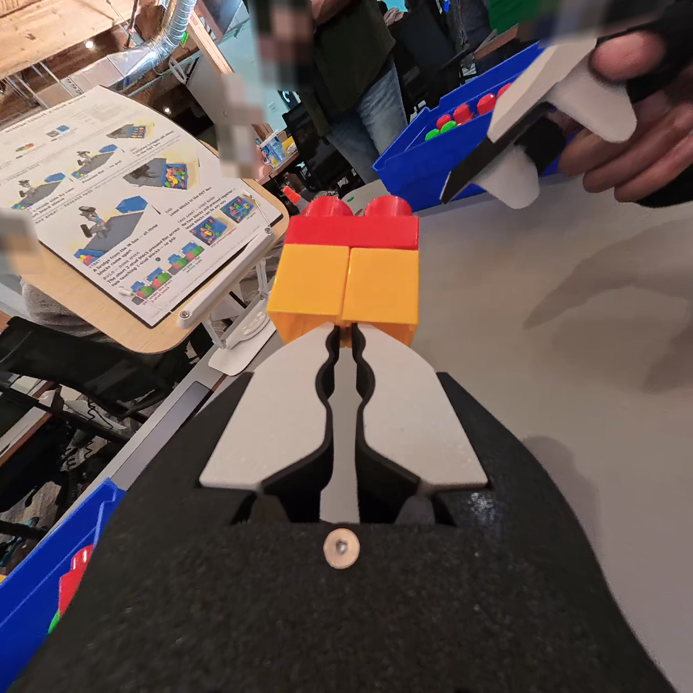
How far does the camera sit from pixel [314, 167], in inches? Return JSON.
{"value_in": 103.8}

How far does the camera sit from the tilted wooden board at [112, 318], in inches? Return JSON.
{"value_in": 15.5}

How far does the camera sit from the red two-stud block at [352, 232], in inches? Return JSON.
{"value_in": 5.3}

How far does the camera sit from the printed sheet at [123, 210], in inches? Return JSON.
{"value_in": 16.9}

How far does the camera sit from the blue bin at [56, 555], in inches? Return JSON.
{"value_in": 10.6}

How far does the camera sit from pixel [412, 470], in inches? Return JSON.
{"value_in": 2.6}

